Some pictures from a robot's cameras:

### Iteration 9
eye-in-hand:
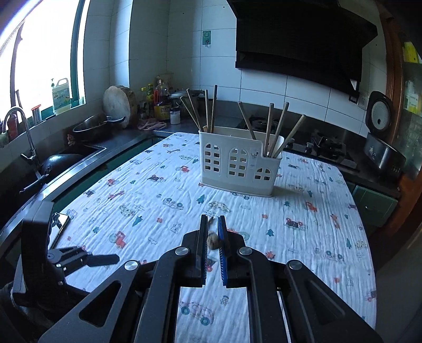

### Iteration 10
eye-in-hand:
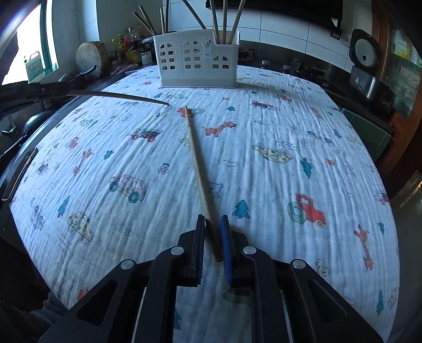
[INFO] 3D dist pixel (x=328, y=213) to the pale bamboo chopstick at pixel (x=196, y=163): 5.9 inches
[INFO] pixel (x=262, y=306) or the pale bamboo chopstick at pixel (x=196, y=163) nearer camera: pixel (x=262, y=306)
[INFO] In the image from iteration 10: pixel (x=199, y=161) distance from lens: 6.9 inches
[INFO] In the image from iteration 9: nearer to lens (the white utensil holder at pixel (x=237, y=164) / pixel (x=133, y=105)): the white utensil holder at pixel (x=237, y=164)
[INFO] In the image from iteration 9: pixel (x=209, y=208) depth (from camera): 14.0 inches
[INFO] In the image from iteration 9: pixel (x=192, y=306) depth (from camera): 7.2 inches
